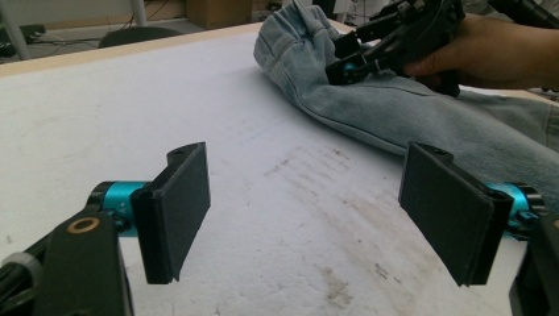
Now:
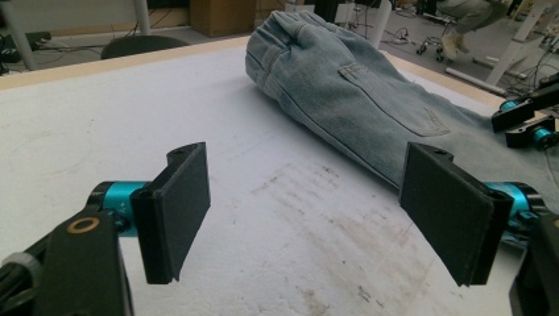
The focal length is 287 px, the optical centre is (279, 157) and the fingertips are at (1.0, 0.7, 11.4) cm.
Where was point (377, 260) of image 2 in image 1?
[392, 238]
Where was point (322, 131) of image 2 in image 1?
[327, 120]
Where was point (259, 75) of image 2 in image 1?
[267, 61]
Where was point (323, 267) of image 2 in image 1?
[339, 246]
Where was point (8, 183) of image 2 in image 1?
[19, 167]
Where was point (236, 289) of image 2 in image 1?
[254, 267]
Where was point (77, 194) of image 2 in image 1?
[89, 177]
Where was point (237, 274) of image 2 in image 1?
[255, 253]
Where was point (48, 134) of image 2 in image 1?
[55, 120]
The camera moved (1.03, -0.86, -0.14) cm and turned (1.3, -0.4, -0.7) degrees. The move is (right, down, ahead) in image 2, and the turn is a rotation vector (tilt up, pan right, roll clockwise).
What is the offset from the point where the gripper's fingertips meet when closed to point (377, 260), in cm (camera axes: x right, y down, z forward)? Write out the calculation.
Match in image 1: (392, 238)
Lens distortion: small
With the camera's turn undone = (392, 238) rotated by (-1.3, 0.4, 0.7) degrees = (394, 247)
Disparity in x = 394 - 377 = 17 px
Pixels from centre = 394 - 279 = 115 px
Depth = (focal length * move right - pixels from centre * move ahead) / disparity = (287 * 1.03 - 115 * (-0.14)) / 17 = (295.61 - (-16.1)) / 17 = 311.71 / 17 = 18.3 cm
Right of the camera = (x - centre x) * depth / focal length = (377 - 279) * 18.3 / 287 = 6.2 cm
Down from the camera = (y - centre y) * depth / focal length = (260 - 157) * 18.3 / 287 = 6.6 cm
Offset = (right, down, depth) - fingertips = (6.2, 6.6, 18.3) - (1.0, 0.7, 11.4) = (5.2, 5.9, 6.9) cm
Would the fingertips close on that exact spot? no
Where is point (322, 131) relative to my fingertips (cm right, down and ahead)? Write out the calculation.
Match in image 1: (327, 120)
Lens distortion: small
With the camera's turn undone = (327, 120) rotated by (-1.3, 0.4, 0.7) degrees = (329, 127)
Disparity in x = 329 - 322 = 7 px, too small to triangulate
Depth ≈ 25.6 cm
Right of the camera = (x - centre x) * depth / focal length = (322 - 279) * 25.6 / 287 = 3.8 cm
Down from the camera = (y - centre y) * depth / focal length = (131 - 157) * 25.6 / 287 = -2.3 cm
Offset = (right, down, depth) - fingertips = (3.8, -2.3, 25.6) - (1.0, 0.7, 11.4) = (2.8, -3.0, 14.2) cm
Would the fingertips close on that exact spot? no
